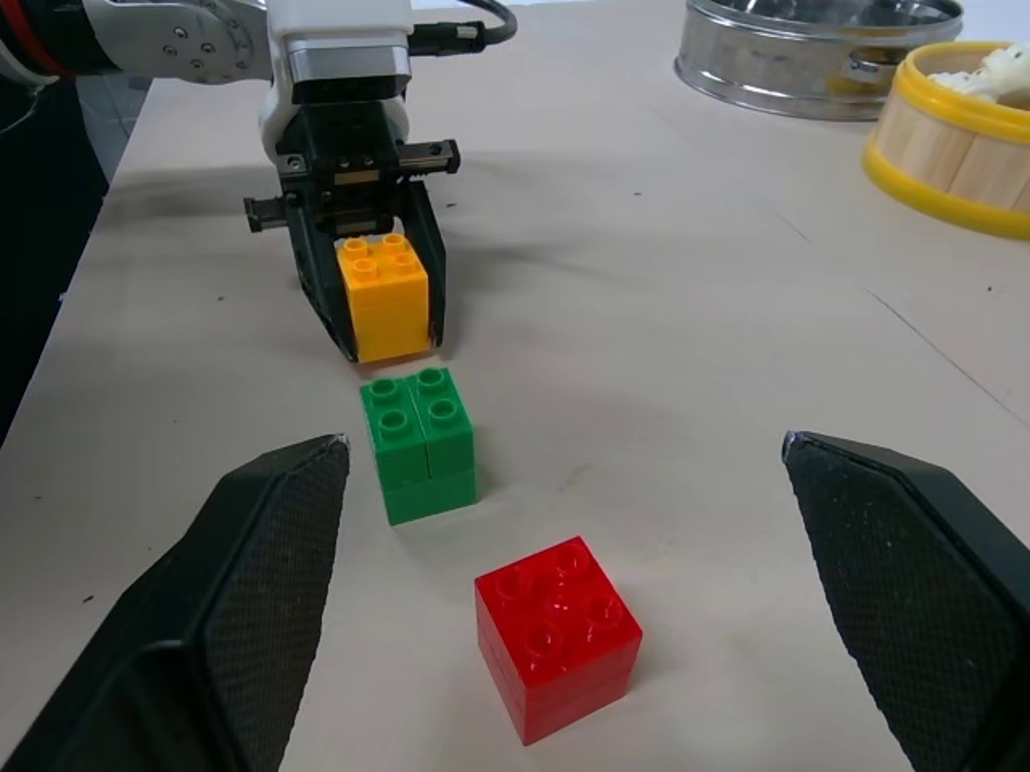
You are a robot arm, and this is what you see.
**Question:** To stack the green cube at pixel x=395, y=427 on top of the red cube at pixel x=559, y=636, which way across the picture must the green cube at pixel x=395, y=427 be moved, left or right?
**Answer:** Right.

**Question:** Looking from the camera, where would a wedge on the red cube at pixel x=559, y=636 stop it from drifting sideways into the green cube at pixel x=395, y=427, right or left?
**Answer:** Left.

